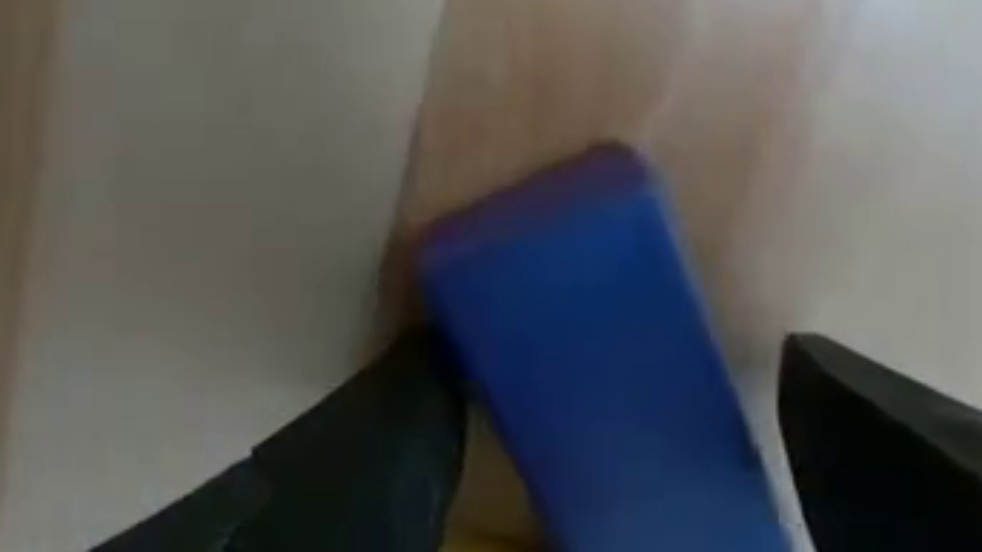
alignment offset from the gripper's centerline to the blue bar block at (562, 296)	0.009 meters left, then 0.019 meters up.
